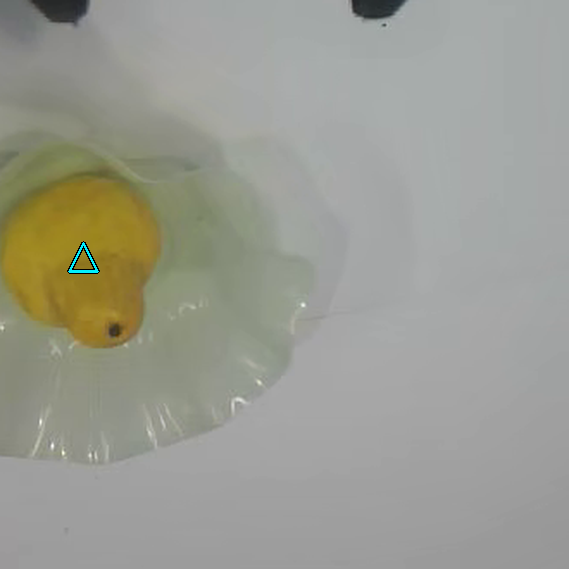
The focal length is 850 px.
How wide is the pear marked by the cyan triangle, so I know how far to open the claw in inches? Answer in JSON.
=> {"estimate_in": 2.8}
